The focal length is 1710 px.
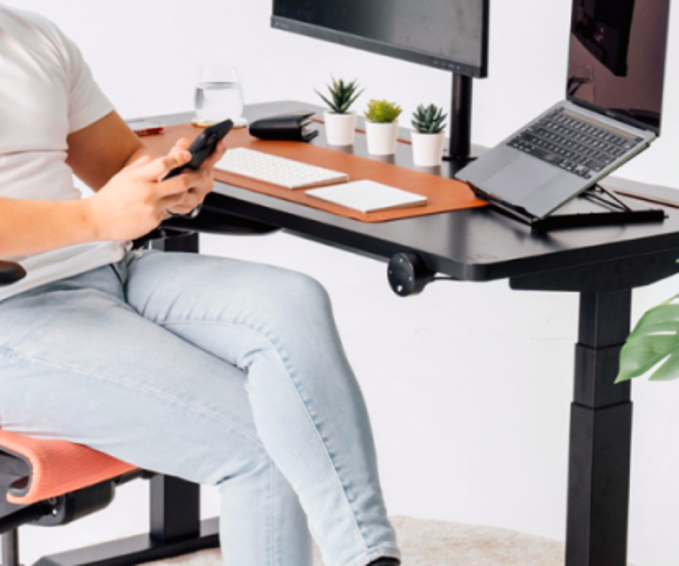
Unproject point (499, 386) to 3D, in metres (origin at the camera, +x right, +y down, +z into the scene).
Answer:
(0.40, 0.26, 4.25)

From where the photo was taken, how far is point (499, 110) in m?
4.77

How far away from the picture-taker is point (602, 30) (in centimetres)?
251

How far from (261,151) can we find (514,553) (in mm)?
927

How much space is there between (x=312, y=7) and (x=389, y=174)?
482 mm

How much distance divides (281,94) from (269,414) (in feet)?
8.50

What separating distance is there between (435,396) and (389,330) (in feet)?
1.68

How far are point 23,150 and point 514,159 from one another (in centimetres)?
73

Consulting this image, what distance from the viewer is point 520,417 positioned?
404 cm

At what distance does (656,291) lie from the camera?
4.66 m

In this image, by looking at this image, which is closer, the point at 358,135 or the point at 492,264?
the point at 492,264

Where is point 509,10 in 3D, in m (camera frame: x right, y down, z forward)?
(0.47, -0.75, 4.70)

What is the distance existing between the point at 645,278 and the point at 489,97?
2455 millimetres

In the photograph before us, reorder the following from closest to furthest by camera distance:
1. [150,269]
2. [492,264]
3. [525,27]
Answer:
1. [492,264]
2. [150,269]
3. [525,27]

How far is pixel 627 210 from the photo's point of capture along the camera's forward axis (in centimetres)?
243

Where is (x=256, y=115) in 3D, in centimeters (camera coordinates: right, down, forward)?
(-16, -33, 335)

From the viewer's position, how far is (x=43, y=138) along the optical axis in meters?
2.58

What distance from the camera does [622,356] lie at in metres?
2.14

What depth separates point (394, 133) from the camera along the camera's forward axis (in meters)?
2.95

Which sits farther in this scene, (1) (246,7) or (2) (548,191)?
(1) (246,7)

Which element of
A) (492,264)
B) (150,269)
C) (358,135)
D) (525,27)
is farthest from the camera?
(525,27)

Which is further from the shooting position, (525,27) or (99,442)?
(525,27)

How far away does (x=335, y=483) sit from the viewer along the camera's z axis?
2.30 metres
